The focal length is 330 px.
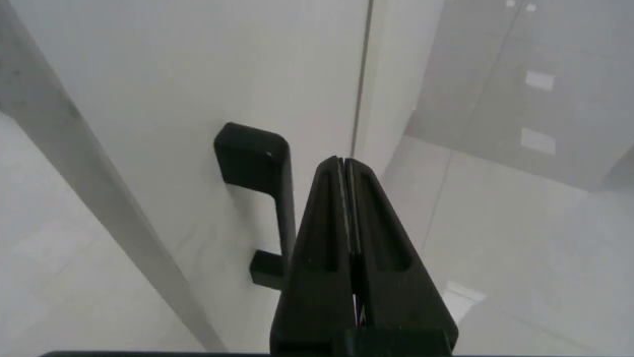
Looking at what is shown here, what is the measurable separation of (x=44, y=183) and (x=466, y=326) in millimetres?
1302

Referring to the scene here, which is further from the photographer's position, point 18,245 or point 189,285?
point 18,245

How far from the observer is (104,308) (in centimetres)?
77.8

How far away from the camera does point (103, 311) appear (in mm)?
772

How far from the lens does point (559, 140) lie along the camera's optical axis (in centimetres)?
101.2

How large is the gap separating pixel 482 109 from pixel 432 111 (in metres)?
0.155

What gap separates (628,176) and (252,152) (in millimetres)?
1505

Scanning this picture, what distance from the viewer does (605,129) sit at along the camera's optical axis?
36.90 inches

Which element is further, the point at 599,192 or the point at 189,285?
the point at 599,192

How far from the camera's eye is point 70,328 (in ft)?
2.447

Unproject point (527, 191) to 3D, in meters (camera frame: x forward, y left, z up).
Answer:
(1.084, -0.693, -0.044)

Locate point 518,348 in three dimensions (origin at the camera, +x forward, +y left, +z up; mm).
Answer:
(741, -455, -383)

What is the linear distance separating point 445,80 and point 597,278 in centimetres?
69.0

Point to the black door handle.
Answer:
[265, 189]

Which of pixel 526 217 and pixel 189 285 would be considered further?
pixel 526 217

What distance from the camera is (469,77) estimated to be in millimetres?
1013

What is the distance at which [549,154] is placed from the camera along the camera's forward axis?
3.447ft

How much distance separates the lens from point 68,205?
992mm
